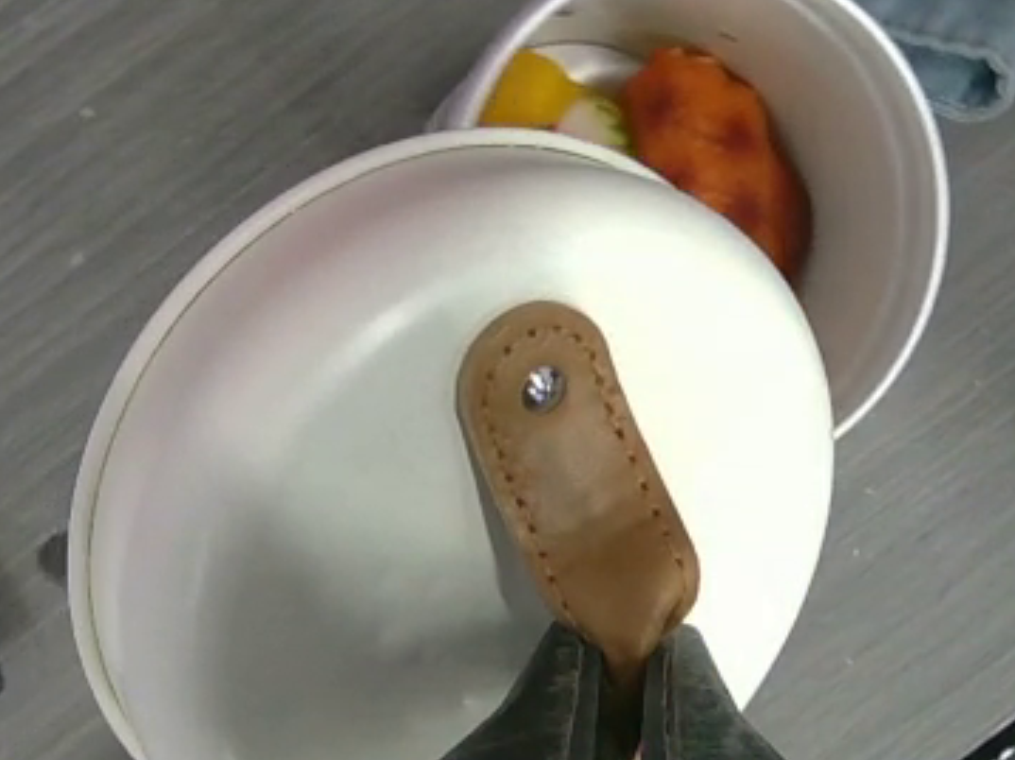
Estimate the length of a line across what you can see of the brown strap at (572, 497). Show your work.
Physical size ≈ 1.9 cm
Endpoints: (508, 526), (653, 463)
Size in the image = √((653 − 508)² + (526 − 463)²) = 158 px
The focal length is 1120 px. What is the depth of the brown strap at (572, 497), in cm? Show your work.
Depth = focal length × physical size / size in the image = 1120 × 1.9 / 158 = 13.5 cm
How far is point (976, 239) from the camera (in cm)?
39.8
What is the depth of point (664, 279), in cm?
13.7
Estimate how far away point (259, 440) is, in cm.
11.6
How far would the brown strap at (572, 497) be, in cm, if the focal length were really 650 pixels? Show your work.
Depth = focal length × physical size / size in the image = 650 × 1.9 / 158 = 7.8 cm
